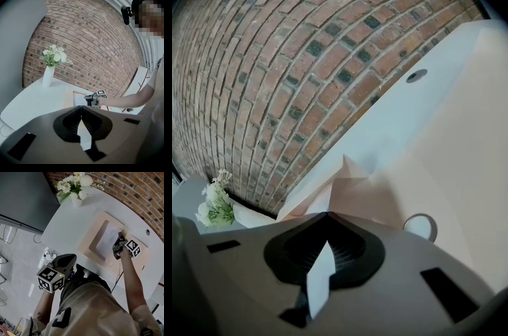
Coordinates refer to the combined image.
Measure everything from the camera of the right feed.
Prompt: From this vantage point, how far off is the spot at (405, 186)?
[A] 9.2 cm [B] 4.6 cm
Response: [A] 9.2 cm

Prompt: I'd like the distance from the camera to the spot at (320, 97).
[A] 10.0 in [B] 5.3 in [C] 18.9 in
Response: [A] 10.0 in

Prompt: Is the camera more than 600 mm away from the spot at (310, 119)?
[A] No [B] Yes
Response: [A] No

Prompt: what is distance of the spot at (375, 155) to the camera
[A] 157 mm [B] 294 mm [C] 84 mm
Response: [A] 157 mm

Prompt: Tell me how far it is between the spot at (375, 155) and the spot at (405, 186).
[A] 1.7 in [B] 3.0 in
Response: [B] 3.0 in

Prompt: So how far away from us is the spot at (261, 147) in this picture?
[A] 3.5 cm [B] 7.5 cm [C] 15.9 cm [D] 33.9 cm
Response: [D] 33.9 cm

